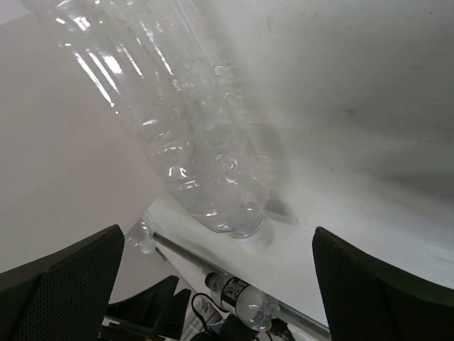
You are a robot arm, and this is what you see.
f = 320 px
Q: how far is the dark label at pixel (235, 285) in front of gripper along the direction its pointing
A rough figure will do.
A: Estimated 13 centimetres.
